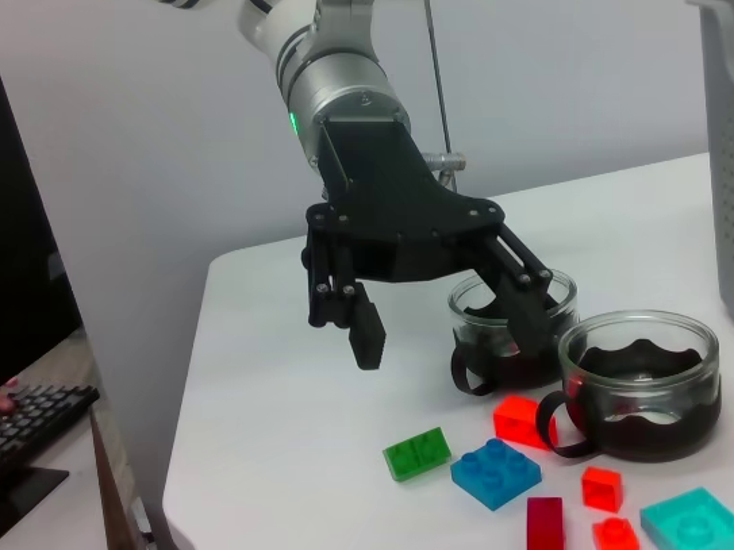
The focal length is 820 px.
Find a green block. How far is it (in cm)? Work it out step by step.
Pixel: (417, 453)
Endpoints: (389, 467), (447, 443)
Apparent span = √((447 - 389)² + (467 - 443)²) = 63 px
Physical span ≈ 3.3 cm
Depth = focal length · physical span / apparent span = 820 · 3.3 / 63 = 43.0 cm
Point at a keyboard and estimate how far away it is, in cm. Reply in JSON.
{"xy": [18, 422], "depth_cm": 95.0}
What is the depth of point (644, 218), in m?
0.696
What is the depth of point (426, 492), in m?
0.409
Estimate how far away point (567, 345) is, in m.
0.430
